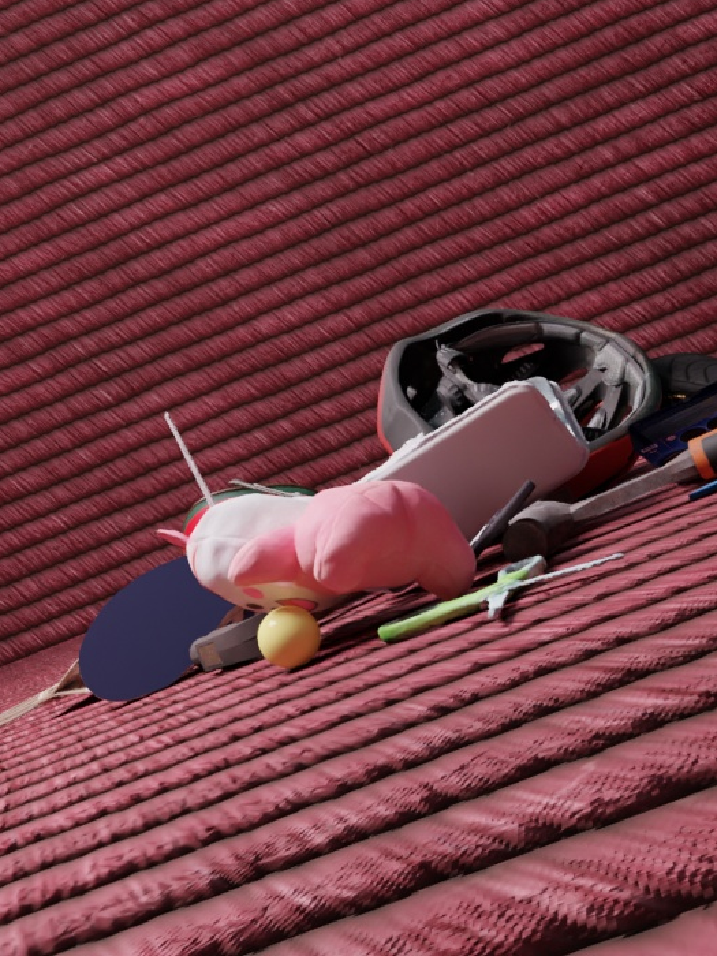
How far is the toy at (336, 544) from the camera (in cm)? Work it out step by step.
Opposite edges: (188, 564), (466, 538)
Physical size ≈ 18.9 cm
Apparent size = √((466 − 188)² + (564 − 538)²) = 279 px
Focal length ≈ 1250 px
Distance = focal length × physical size / apparent size = 1250 × 18.9 / 279 = 84.7 cm
